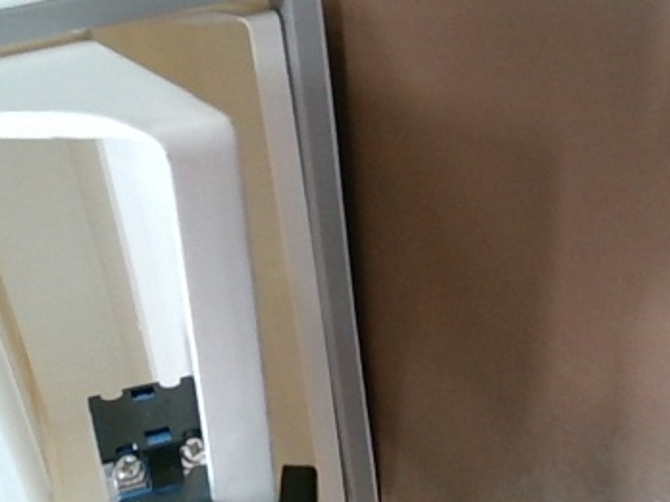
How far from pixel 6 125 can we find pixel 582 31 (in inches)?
4.90

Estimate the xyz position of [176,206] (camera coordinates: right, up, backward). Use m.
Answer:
(-0.026, 0.007, -0.123)

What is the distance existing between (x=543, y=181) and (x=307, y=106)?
0.110 m

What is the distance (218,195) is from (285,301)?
20.0 cm

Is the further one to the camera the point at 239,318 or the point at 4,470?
the point at 4,470

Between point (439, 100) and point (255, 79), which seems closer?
point (439, 100)

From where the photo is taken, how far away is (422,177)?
0.815 ft

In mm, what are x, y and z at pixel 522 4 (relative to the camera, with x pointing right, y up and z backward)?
(46, 60, -185)

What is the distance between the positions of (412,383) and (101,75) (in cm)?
17.5

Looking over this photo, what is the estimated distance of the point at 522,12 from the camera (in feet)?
0.608

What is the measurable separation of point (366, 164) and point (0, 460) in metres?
0.175

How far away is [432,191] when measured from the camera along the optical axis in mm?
245

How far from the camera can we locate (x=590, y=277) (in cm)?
18.7

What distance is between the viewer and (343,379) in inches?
12.79

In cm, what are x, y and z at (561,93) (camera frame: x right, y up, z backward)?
(5.4, 3.8, -18.1)

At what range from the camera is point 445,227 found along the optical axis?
0.244m

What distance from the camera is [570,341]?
20.1 centimetres

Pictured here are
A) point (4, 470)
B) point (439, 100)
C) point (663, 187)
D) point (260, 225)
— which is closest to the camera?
point (663, 187)

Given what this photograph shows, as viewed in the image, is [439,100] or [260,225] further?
[260,225]

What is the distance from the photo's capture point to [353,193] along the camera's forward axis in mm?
300

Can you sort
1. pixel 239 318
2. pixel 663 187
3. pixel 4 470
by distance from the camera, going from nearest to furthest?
1. pixel 239 318
2. pixel 663 187
3. pixel 4 470

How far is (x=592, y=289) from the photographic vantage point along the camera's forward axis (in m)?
0.188

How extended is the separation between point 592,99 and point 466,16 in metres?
0.050
